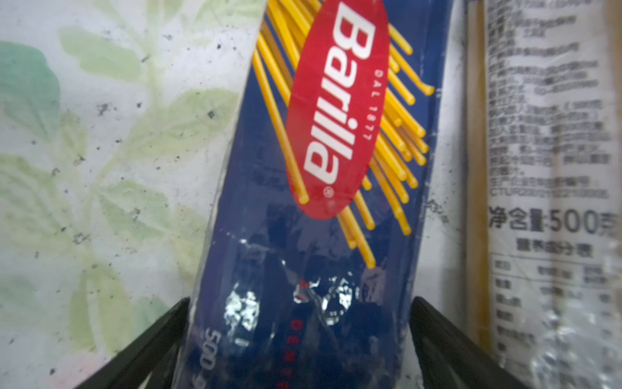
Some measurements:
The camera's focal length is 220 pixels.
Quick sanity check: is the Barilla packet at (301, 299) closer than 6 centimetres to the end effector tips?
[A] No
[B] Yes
B
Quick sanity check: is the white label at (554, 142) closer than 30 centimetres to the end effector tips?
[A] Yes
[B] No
A
